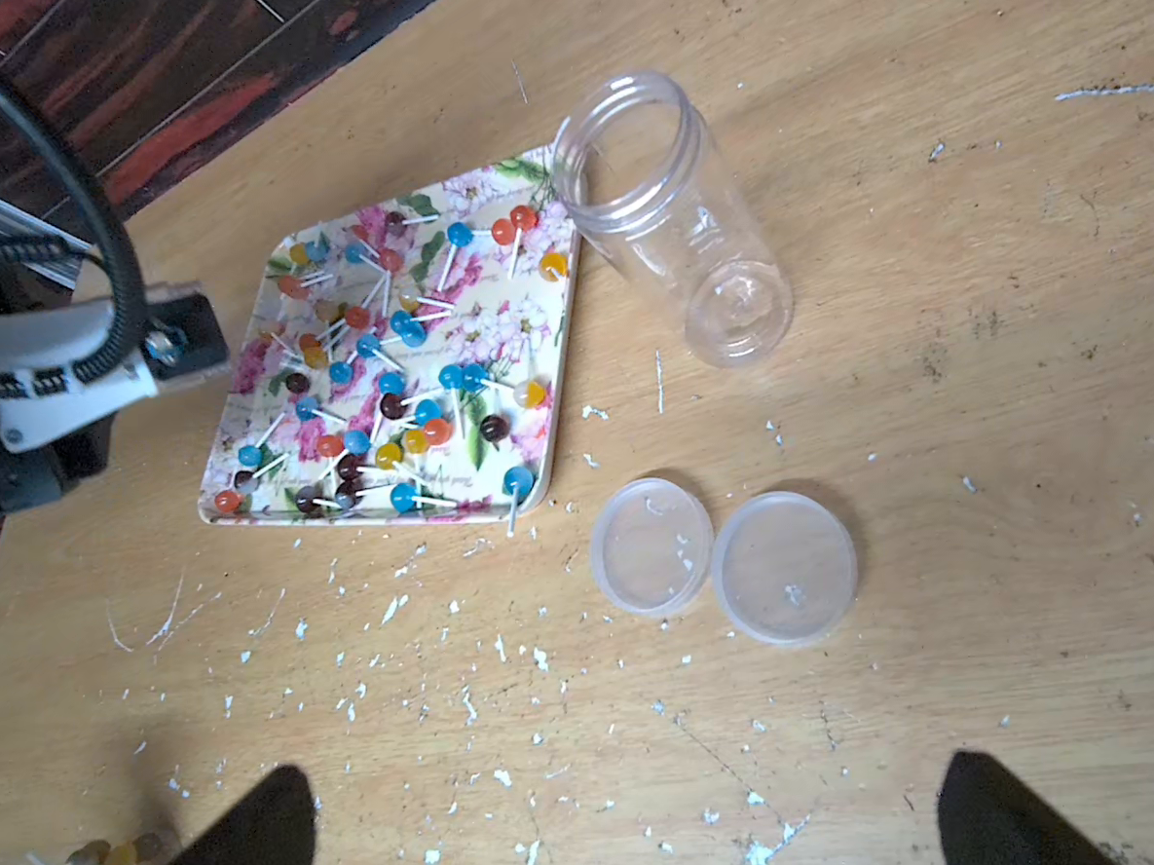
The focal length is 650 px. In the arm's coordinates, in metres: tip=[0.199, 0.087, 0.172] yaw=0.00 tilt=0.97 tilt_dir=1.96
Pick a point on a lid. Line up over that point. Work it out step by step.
Lid: at (783, 547)
Going straight down, the gripper lands at: (850, 758)
Error right in the image ≈ -0.016 m
Error up in the image ≈ 0.071 m
Image right, in the arm's axes = (cos(yaw), sin(yaw)) = (cos(0.00), sin(0.00)) = (1.000, 0.000)
Image up, in the arm's axes = (-sin(yaw), cos(yaw)) = (0.000, 1.000)
Move = error right · image right + error up · image up = -0.016 · (1.000, 0.000) + 0.071 · (0.000, 1.000) = (-0.016, 0.071) m
Target = tip + move = (0.199, 0.087) + (-0.016, 0.071) = (0.183, 0.158) m
Distance to move = √((-0.016)² + 0.071²) = 0.073 m
Already lined up (within 0.02 m)? 0.073 ≥ 0.02, so no
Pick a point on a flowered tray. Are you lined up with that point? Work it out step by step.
Flowered tray: at (471, 304)
Going straight down, the gripper lands at: (850, 758)
Error right in the image ≈ -0.189 m
Error up in the image ≈ 0.227 m
Image right, in the arm's axes = (cos(yaw), sin(yaw)) = (cos(0.00), sin(0.00)) = (1.000, 0.000)
Image up, in the arm's axes = (-sin(yaw), cos(yaw)) = (0.000, 1.000)
Move = error right · image right + error up · image up = -0.189 · (1.000, 0.000) + 0.227 · (0.000, 1.000) = (-0.189, 0.227) m
Target = tip + move = (0.199, 0.087) + (-0.189, 0.227) = (0.010, 0.314) m
Distance to move = √((-0.189)² + 0.227²) = 0.295 m
Lined up (within 0.02 m)? 0.295 ≥ 0.02, so no
